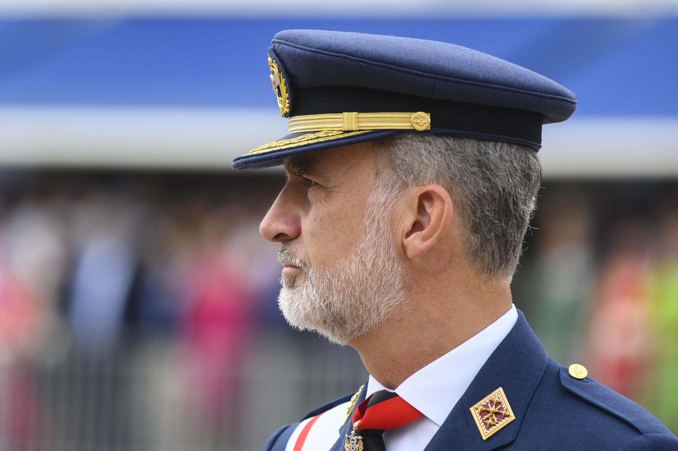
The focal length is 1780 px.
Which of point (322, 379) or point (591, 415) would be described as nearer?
point (591, 415)

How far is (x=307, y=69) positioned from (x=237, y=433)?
11.0 metres

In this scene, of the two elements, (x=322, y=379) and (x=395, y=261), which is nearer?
(x=395, y=261)

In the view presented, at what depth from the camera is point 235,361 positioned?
15.7 metres

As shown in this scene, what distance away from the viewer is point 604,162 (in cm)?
1956

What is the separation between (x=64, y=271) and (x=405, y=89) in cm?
1341

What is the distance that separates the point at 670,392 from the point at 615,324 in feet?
2.60

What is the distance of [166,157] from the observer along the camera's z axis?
20.7m

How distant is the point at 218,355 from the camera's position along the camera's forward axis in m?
15.8

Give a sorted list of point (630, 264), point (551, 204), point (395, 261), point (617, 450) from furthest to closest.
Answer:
point (551, 204) > point (630, 264) > point (395, 261) > point (617, 450)

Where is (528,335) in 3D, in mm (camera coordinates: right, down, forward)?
(484, 280, 4551)

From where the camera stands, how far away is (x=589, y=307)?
15742mm

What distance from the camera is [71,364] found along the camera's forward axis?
627 inches

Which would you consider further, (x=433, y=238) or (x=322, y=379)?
(x=322, y=379)

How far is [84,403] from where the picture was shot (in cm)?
1586

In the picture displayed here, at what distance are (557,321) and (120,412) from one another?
3949mm

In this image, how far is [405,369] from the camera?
15.1 ft

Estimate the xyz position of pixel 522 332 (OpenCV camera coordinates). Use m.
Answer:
(0.47, 0.27, 4.52)

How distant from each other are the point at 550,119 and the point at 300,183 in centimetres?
70

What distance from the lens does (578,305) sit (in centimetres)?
1590

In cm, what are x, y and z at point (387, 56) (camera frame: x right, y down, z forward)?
(12, -42, 448)

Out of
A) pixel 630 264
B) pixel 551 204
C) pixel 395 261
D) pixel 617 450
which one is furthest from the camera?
pixel 551 204

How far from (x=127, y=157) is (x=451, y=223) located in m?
16.5
